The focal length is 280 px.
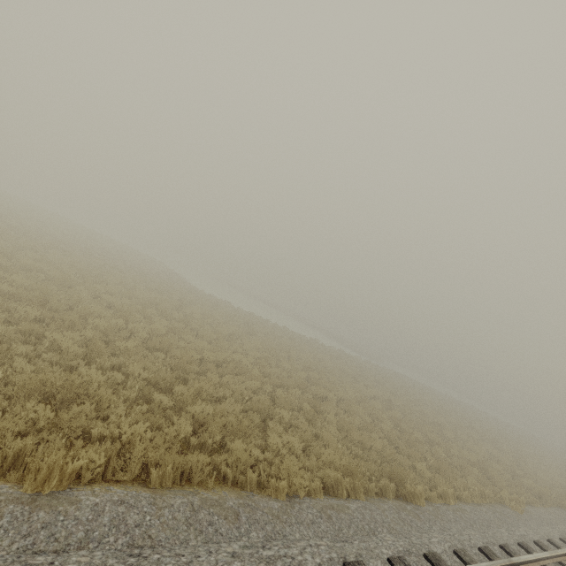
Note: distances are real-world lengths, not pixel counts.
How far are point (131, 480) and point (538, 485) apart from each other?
21.0m

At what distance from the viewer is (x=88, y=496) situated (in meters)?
3.75

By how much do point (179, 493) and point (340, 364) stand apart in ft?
72.9

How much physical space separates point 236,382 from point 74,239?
26.2 meters

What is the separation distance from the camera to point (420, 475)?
9.80 m

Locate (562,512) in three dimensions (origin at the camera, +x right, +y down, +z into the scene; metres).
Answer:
(12.05, 9.88, 12.19)

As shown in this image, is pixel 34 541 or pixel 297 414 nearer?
pixel 34 541

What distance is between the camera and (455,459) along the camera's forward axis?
43.7 ft

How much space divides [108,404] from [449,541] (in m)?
7.81

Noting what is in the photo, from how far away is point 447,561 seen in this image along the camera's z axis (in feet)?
17.8

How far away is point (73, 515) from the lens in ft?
11.2

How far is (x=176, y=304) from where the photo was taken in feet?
61.0

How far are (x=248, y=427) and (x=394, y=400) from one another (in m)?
16.2

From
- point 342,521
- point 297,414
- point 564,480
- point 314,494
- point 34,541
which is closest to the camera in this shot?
point 34,541

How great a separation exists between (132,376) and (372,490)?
703 cm

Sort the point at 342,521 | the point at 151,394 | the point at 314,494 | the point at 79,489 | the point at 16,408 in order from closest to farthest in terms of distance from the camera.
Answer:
1. the point at 79,489
2. the point at 16,408
3. the point at 342,521
4. the point at 314,494
5. the point at 151,394

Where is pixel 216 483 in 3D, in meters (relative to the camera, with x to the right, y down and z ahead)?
(-1.33, 3.99, 5.63)

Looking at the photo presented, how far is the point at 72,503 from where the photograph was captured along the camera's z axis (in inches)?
139

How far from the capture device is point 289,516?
16.3ft

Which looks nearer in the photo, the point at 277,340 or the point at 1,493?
the point at 1,493

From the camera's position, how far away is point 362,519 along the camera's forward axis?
5738mm

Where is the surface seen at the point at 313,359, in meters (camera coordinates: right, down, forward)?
(2.32, 5.81, 21.50)

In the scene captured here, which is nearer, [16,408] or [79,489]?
[79,489]
